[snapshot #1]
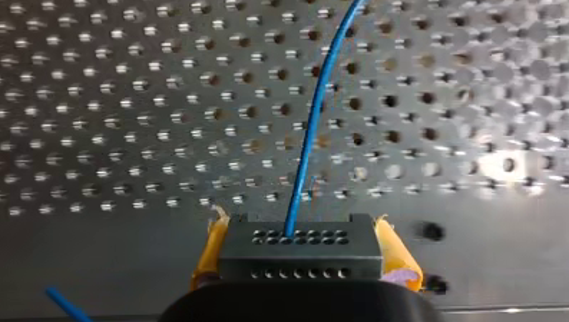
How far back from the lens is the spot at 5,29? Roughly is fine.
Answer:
26 cm.
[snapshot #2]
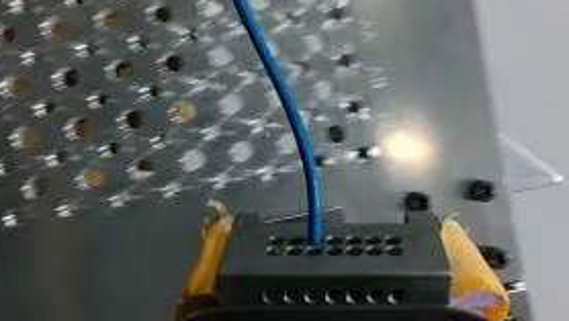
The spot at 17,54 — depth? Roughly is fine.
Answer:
24 cm.
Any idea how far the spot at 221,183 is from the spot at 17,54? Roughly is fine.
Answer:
9 cm.
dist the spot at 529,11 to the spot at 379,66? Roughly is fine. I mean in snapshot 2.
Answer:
8 cm.
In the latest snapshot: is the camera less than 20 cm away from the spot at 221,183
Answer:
No.
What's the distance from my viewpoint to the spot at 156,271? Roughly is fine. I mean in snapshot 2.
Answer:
25 cm.
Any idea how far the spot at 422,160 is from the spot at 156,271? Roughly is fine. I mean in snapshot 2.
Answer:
12 cm.
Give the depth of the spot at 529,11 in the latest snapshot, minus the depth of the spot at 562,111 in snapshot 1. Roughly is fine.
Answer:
5 cm.
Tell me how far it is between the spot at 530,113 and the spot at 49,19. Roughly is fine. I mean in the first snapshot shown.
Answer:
28 cm.
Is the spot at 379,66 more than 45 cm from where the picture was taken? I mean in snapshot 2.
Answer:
No.
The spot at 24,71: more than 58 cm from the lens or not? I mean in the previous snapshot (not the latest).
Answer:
No.
